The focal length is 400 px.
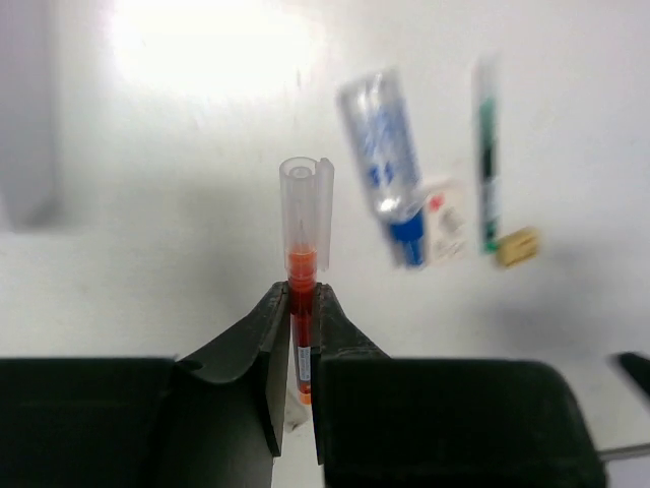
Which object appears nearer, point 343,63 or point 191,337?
point 343,63

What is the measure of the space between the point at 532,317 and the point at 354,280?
18.1cm

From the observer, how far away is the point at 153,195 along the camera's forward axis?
0.813 feet

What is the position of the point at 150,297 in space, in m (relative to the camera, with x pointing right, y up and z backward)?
(-0.111, -0.033, -0.266)

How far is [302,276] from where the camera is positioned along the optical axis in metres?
0.149

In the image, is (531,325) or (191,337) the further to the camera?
(531,325)

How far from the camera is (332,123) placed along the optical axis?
26.3 centimetres

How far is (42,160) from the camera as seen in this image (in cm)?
22.6

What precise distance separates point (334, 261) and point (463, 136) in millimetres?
131

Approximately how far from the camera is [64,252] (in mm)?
244

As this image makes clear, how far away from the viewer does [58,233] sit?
24.0cm

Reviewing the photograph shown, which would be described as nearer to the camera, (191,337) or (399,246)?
(191,337)

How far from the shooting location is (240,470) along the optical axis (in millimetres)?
64

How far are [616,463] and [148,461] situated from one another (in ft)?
1.977

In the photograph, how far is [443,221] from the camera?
290 millimetres

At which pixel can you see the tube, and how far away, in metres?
[384,168], 0.267 metres

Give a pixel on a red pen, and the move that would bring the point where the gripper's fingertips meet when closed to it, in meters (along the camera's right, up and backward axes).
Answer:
[302,236], offset (0.000, 0.021, 0.000)

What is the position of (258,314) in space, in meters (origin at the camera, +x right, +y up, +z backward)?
(-0.016, -0.018, -0.109)

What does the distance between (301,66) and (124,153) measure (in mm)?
120
